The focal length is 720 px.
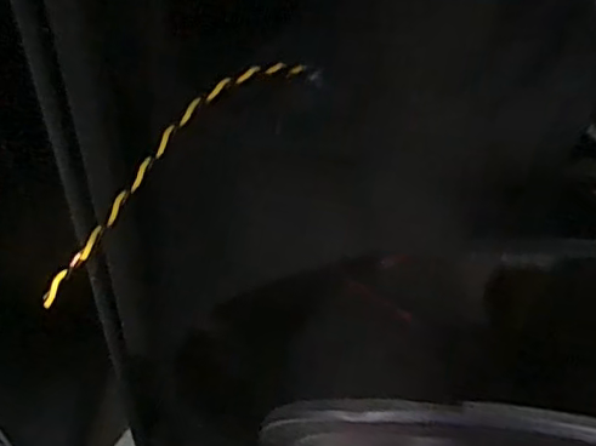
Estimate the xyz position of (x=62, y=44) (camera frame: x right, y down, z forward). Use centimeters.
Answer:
(-8.7, -6.6, 25.6)

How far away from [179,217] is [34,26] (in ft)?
0.482

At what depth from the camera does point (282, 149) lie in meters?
0.371

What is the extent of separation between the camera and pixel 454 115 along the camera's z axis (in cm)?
37.1

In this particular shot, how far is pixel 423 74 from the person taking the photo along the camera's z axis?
36.7 cm

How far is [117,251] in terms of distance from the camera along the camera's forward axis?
0.368 meters

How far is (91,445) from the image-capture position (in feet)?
2.288

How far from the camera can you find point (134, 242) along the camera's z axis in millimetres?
369

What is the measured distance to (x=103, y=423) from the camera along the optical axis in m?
0.710

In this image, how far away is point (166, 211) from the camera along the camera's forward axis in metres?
0.369

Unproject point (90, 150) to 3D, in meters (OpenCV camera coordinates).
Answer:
(-0.089, -0.031, 0.297)

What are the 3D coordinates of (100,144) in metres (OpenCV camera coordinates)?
(-0.084, -0.033, 0.296)

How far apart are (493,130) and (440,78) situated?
0.036 metres

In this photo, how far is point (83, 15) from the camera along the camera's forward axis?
255 millimetres
